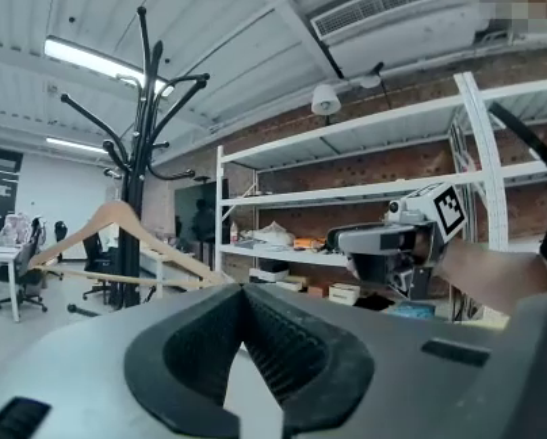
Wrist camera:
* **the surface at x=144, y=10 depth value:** 0.23 metres
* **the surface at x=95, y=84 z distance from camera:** 1.42 metres
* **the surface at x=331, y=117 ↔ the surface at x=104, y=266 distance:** 3.52 metres
